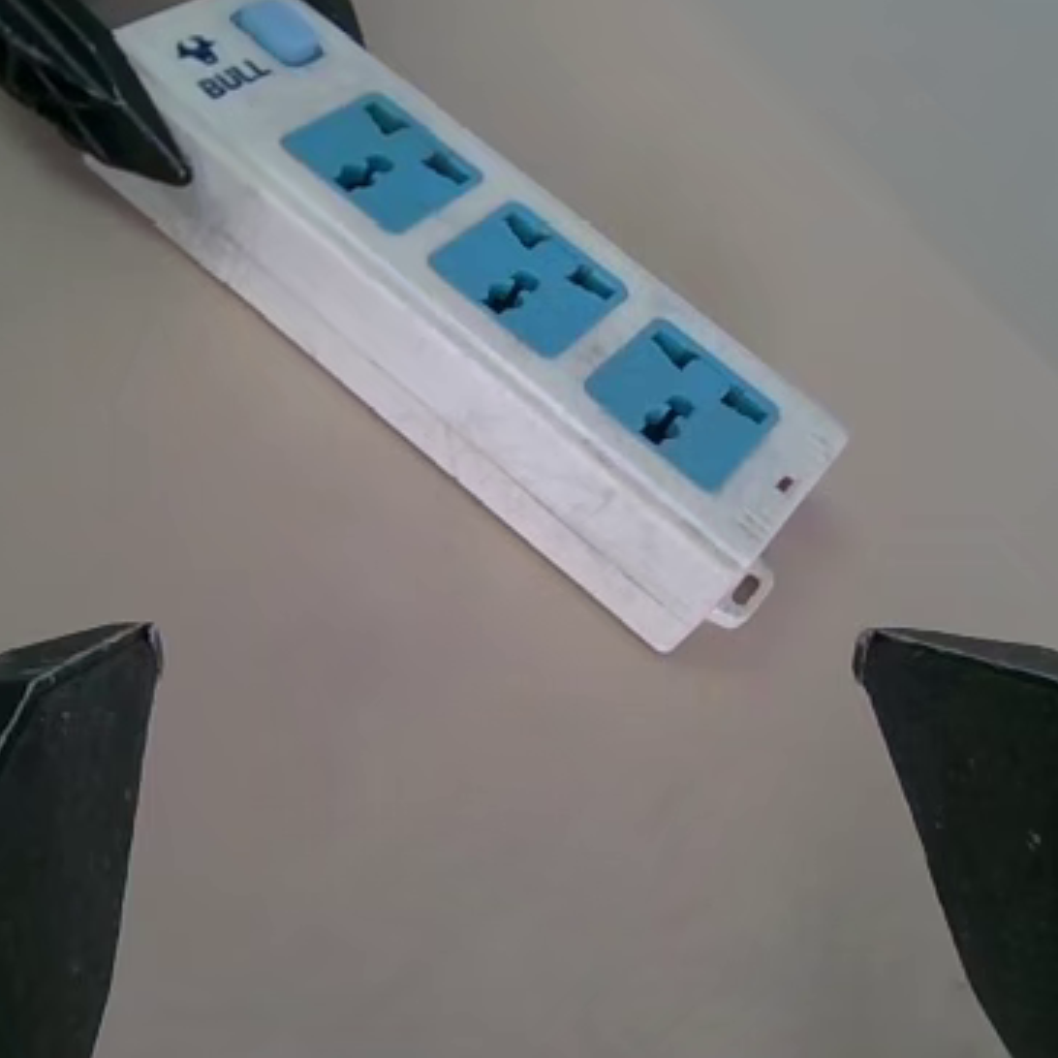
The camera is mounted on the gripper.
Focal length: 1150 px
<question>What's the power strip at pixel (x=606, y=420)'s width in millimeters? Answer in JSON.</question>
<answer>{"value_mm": 61}</answer>
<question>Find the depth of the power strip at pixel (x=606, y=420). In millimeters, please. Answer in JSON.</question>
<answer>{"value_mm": 224}</answer>
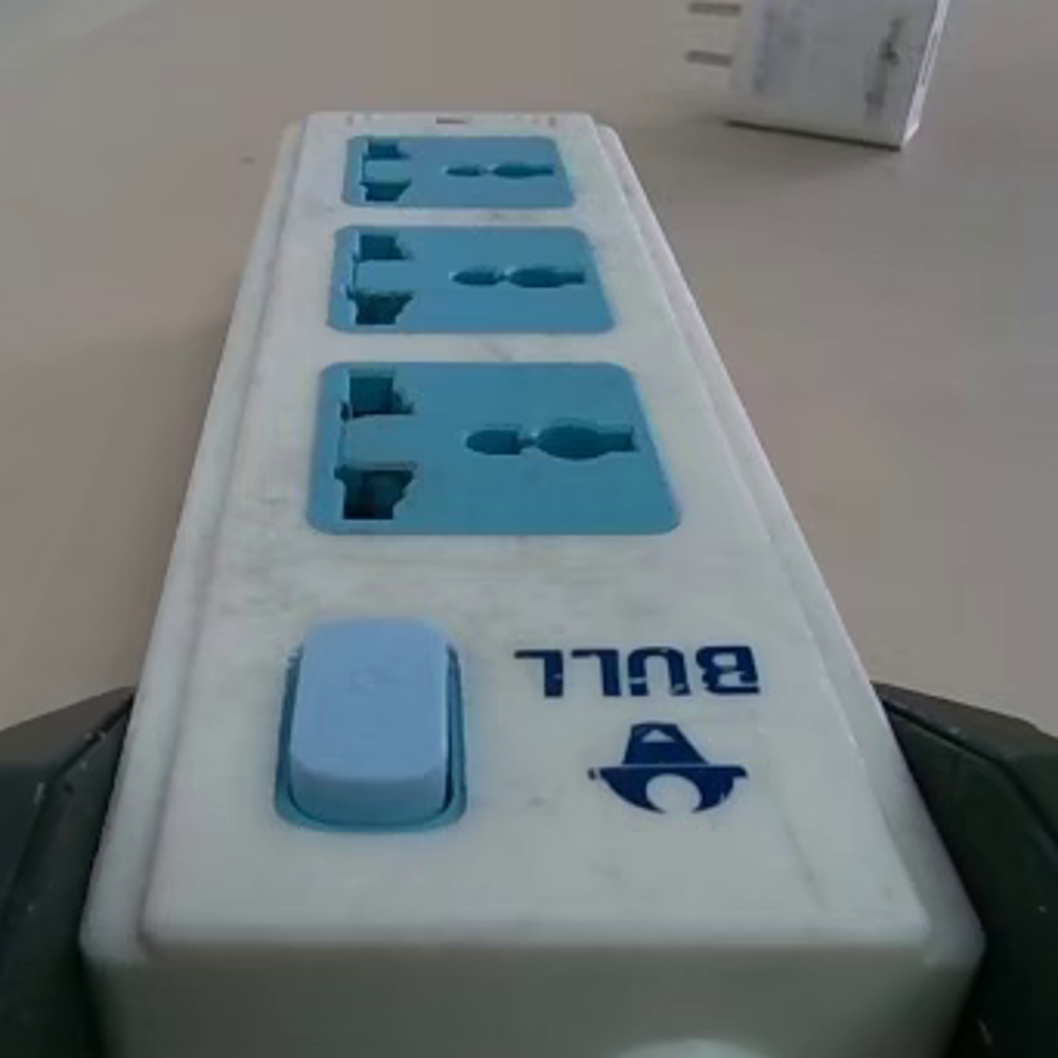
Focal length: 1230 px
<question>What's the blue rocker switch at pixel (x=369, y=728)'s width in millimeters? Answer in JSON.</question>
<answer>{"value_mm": 12}</answer>
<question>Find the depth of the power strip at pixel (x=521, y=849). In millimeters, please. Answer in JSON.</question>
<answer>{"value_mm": 77}</answer>
